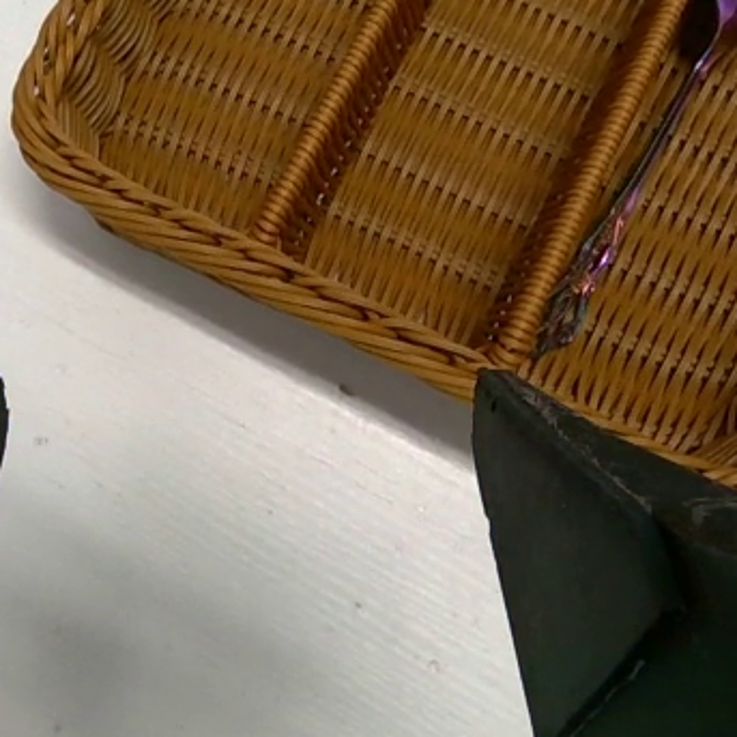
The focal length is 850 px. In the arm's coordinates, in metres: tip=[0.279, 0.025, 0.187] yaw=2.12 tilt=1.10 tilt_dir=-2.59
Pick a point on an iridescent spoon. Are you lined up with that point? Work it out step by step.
Iridescent spoon: at (723, 5)
Spot straight below the gripper: (258, 434)
Gap right in the image ≈ 0.176 m
Gap up in the image ≈ 0.157 m
Image right, in the arm's axes = (cos(yaw), sin(yaw)) = (cos(2.12), sin(2.12)) = (-0.522, 0.853)
Image up, in the arm's axes = (-sin(yaw), cos(yaw)) = (-0.853, -0.522)
Move = gap right · image right + gap up · image up = 0.176 · (-0.522, 0.853) + 0.157 · (-0.853, -0.522) = (-0.226, 0.068) m
Target = tip + move = (0.279, 0.025) + (-0.226, 0.068) = (0.053, 0.093) m
Distance to move = √((-0.226)² + 0.068²) = 0.236 m
Lined up (within 0.02 m)? 0.236 ≥ 0.02, so no
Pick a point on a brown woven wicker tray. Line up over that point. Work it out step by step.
Brown woven wicker tray: at (351, 67)
Spot straight below the gripper: (258, 434)
Gap right in the image ≈ 0.032 m
Gap up in the image ≈ 0.118 m
Image right, in the arm's axes = (cos(yaw), sin(yaw)) = (cos(2.12), sin(2.12)) = (-0.522, 0.853)
Image up, in the arm's axes = (-sin(yaw), cos(yaw)) = (-0.853, -0.522)
Move = gap right · image right + gap up · image up = 0.032 · (-0.522, 0.853) + 0.118 · (-0.853, -0.522) = (-0.117, -0.034) m
Target = tip + move = (0.279, 0.025) + (-0.117, -0.034) = (0.162, -0.009) m
Distance to move = √((-0.117)² + (-0.034)²) = 0.122 m
Lined up before moving (within 0.02 m)? 0.122 ≥ 0.02, so no
